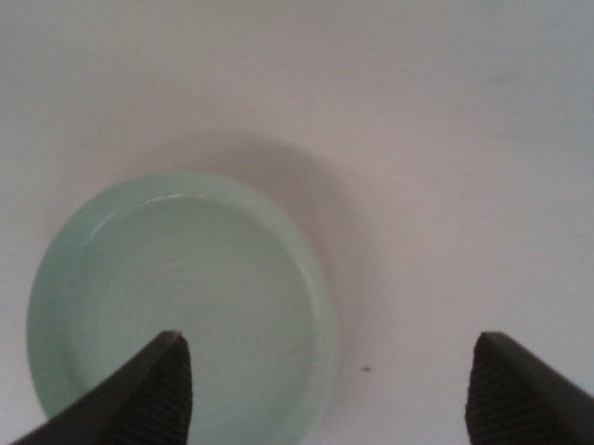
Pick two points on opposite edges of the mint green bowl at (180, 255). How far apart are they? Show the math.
True span ≈ 17.8 cm
Edges: (35, 277), (336, 335)
Apparent span = sqrt((336 - 35)^2 + (335 - 277)^2) = 307 px
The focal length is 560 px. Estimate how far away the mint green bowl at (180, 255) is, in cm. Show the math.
Depth = focal length * true span / apparent span = 560 * 17.8 / 307 = 32.5 cm
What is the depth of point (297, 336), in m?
0.309
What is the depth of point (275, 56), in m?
0.322
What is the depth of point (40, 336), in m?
0.330
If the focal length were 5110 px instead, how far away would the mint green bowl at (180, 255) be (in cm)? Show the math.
Depth = focal length * true span / apparent span = 5110 * 17.8 / 307 = 296.3 cm
